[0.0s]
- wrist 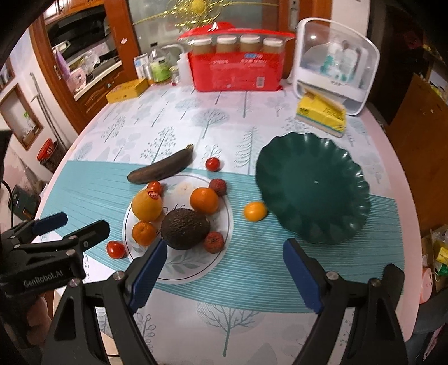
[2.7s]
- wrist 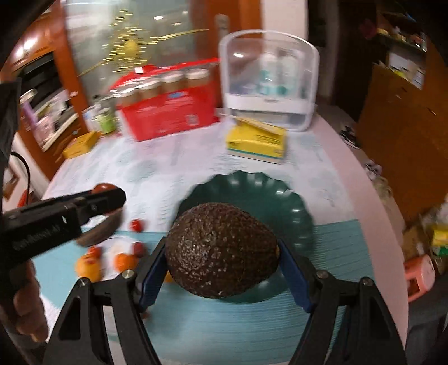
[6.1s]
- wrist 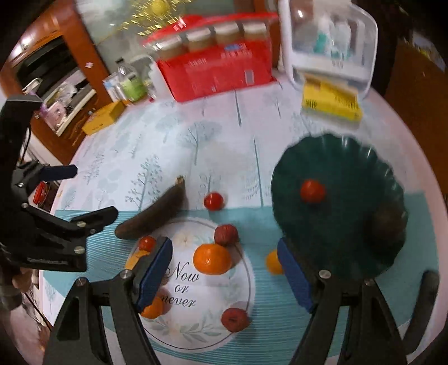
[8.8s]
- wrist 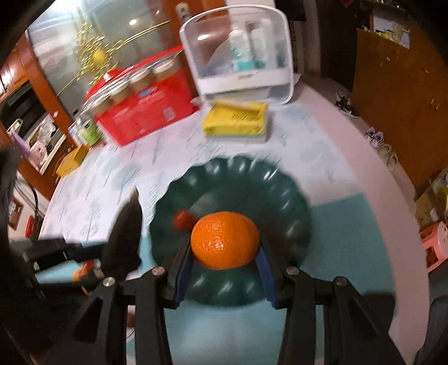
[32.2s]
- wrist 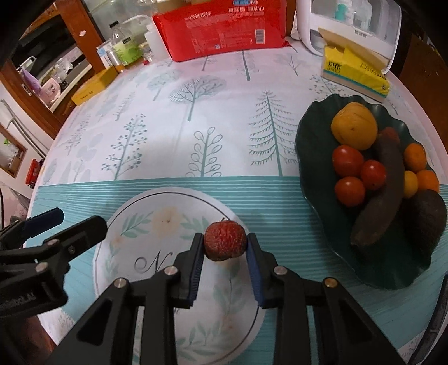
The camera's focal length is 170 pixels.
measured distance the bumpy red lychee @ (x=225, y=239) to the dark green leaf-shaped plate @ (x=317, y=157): 0.12 m
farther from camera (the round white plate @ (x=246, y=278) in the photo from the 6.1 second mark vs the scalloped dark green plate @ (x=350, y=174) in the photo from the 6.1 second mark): the scalloped dark green plate
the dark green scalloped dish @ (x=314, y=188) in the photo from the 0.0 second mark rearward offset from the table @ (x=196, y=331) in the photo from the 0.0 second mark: 0.10 m
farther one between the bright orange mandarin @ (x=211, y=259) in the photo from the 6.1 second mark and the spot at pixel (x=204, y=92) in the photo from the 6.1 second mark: the spot at pixel (x=204, y=92) in the photo from the 6.1 second mark
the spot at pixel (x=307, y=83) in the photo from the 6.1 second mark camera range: 0.29 m
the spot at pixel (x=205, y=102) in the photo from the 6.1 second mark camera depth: 0.40 m
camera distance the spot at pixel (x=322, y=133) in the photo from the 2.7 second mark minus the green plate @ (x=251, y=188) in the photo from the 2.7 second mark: 0.14 m
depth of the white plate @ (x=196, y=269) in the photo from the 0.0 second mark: 0.23 m
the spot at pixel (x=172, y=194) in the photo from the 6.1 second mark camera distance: 0.25 m
